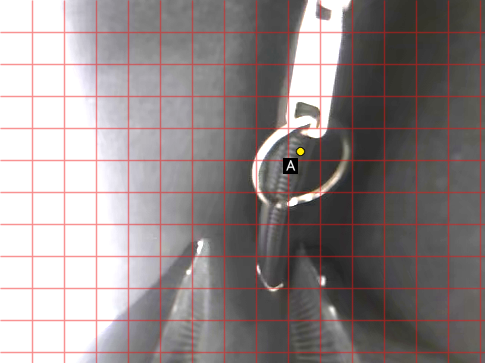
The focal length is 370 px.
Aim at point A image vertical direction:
up
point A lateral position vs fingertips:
13 mm to the right
